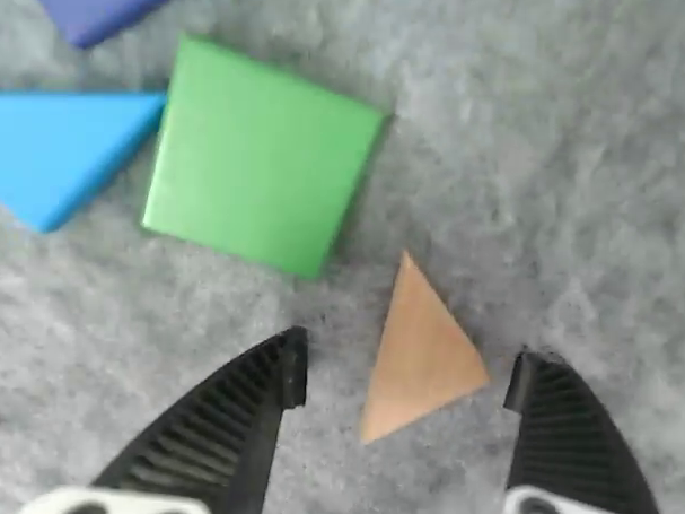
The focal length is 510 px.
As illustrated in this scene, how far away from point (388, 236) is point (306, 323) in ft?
0.088

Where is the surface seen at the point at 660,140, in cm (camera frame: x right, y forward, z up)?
(6.0, 9.6, 2.2)

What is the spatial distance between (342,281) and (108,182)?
5.0 centimetres

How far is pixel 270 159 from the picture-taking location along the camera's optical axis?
0.298 feet

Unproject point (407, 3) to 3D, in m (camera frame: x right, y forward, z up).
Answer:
(0.011, 0.089, 0.044)

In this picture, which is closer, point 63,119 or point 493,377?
point 63,119

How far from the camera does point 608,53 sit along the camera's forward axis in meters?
0.091

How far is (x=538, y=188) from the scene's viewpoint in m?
0.100

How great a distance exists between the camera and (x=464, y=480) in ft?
0.417

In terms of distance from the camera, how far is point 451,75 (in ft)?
0.304

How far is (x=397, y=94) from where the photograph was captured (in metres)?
0.094

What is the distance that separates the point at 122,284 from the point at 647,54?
0.365 feet

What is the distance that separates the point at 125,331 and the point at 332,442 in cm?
5.5

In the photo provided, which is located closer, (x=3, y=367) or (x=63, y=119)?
(x=63, y=119)

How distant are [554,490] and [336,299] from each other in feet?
0.175

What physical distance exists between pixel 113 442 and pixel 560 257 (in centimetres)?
11.2

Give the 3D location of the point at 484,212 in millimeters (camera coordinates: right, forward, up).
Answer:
(29, 102, 9)

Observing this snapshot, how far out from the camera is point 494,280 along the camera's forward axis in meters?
0.107

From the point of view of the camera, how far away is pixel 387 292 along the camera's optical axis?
0.109 m

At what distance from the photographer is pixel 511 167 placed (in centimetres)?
9.8
